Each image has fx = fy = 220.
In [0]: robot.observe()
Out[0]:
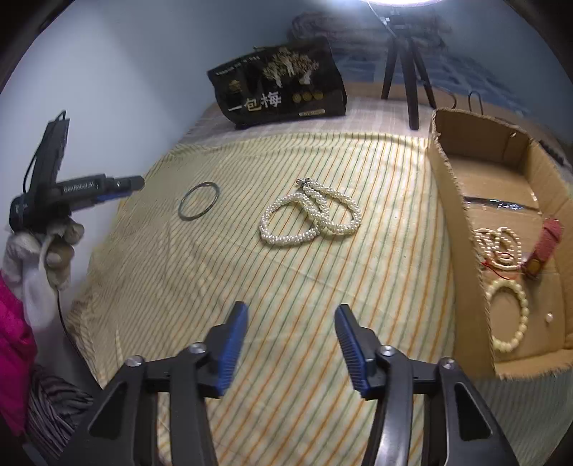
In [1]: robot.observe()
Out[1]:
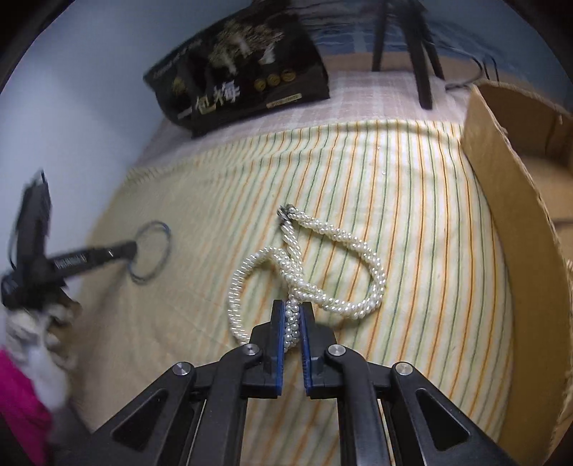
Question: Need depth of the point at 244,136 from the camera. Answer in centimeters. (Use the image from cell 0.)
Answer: 37.1 centimetres

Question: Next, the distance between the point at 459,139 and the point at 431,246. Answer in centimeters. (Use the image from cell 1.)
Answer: 11.0 centimetres

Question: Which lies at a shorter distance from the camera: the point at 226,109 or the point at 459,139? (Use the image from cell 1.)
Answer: The point at 459,139

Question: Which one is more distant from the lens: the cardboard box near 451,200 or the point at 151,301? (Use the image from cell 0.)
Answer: The point at 151,301

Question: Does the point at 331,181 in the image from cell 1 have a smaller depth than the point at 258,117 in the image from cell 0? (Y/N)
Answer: Y

